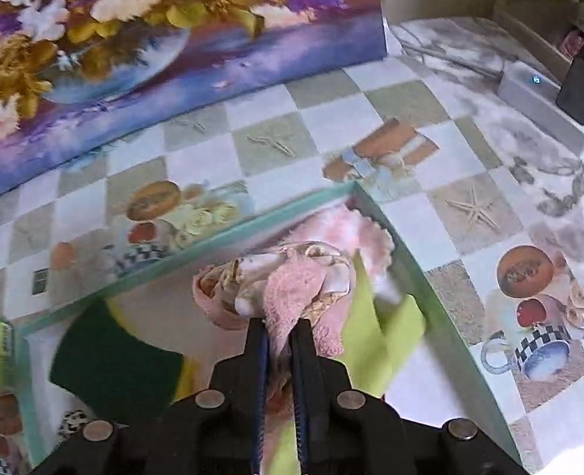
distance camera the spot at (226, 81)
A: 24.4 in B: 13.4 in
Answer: B
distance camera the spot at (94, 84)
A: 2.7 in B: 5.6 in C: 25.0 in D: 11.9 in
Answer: D
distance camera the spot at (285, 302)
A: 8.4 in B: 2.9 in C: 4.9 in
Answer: C
